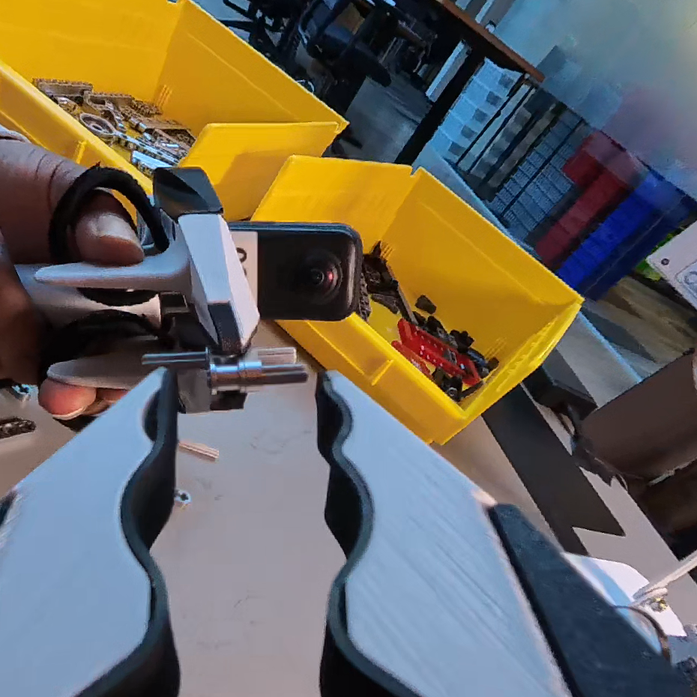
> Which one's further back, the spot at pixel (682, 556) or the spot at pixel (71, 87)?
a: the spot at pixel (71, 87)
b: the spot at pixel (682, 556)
b
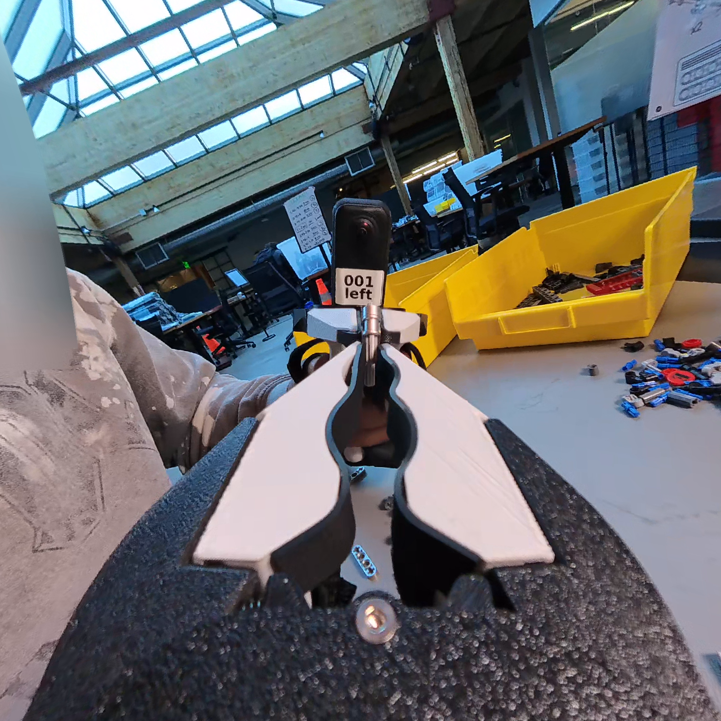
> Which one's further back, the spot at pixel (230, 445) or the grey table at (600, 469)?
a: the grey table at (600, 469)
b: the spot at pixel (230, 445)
a
